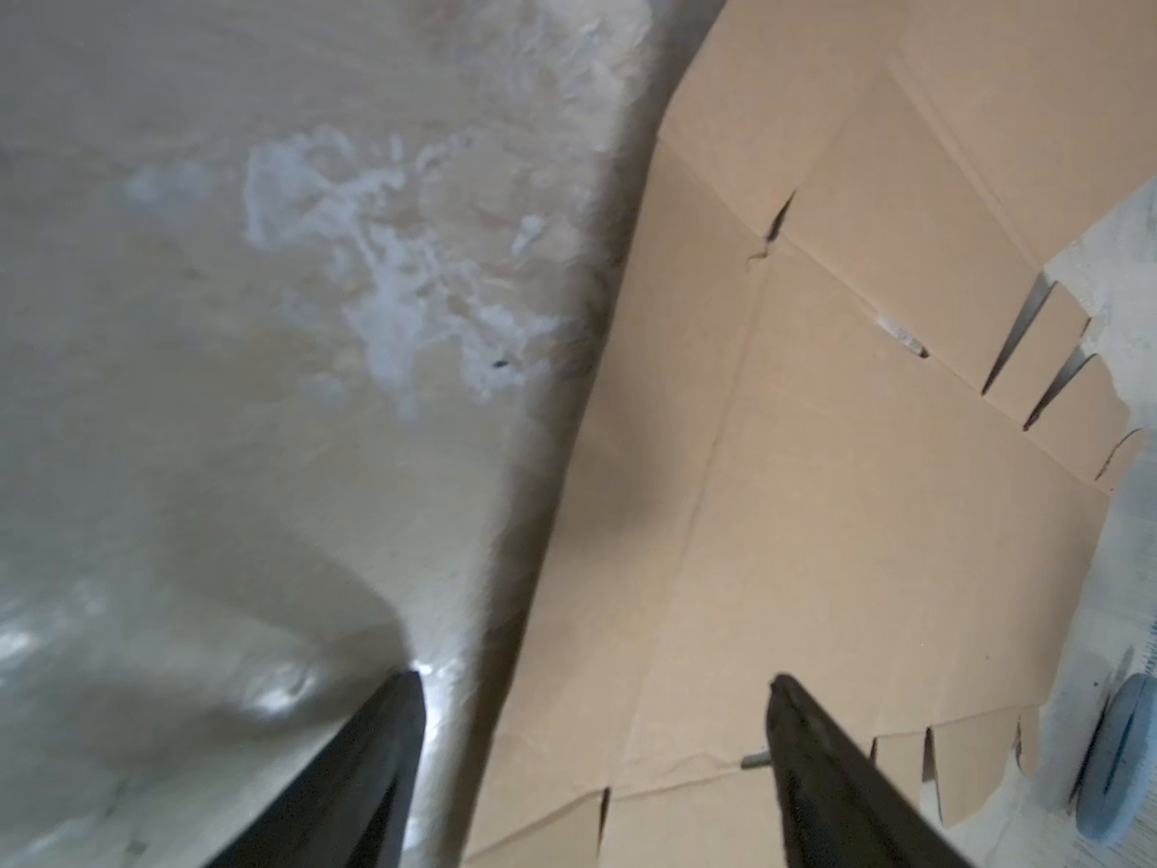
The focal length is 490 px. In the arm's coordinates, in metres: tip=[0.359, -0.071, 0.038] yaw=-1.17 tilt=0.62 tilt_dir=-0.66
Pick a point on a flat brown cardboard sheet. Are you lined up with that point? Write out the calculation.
Flat brown cardboard sheet: at (865, 493)
Where the gripper would land, going straight down: (532, 640)
Offset right in the picture ≈ 0.133 m
Offset up in the picture ≈ 0.011 m
Picture right, in the arm's axes = (cos(yaw), sin(yaw)) = (cos(-1.17), sin(-1.17)) = (0.390, -0.921)
Picture up, in the arm's axes = (-sin(yaw), cos(yaw)) = (0.921, 0.390)
Move = offset right × picture right + offset up × picture up = 0.133 × (0.390, -0.921) + 0.011 × (0.921, 0.390) = (0.062, -0.118) m
Goal = tip + move = (0.359, -0.071) + (0.062, -0.118) = (0.421, -0.189) m
Length of the move = √(0.062² + (-0.118)²) = 0.133 m
Lined up (within 0.02 m)? 0.133 ≥ 0.02, so no
